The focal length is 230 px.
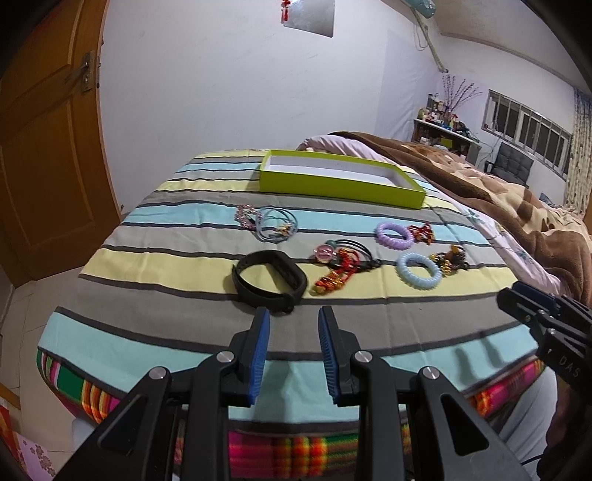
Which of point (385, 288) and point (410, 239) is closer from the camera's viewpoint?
point (385, 288)

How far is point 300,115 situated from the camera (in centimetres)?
133.9

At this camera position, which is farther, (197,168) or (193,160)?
(193,160)

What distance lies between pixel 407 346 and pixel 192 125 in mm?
1363

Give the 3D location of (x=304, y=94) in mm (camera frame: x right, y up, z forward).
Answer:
(84, 1065, 1250)

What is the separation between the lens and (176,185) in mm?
346

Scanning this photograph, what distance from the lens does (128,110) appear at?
78.0 cm

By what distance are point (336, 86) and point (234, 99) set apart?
0.77m

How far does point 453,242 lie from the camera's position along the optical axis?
276mm

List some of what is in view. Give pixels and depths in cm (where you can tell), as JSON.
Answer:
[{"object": "empty lime-green box", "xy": [333, 186], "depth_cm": 32.7}, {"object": "wooden door", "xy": [49, 148]}, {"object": "black wristband", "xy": [270, 283], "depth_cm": 19.4}, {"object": "purple coil tie", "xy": [392, 234]}, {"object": "blue coil tie", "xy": [419, 274]}]

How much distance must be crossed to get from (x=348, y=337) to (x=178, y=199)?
12.07 inches

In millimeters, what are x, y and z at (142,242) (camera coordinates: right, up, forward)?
(-173, 14, 222)

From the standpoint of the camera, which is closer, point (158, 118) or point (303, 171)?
point (303, 171)

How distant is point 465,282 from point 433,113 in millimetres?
2682

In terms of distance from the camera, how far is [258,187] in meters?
0.35

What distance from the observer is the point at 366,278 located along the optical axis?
0.21 m

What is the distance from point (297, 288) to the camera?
17.8cm

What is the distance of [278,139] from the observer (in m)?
1.38
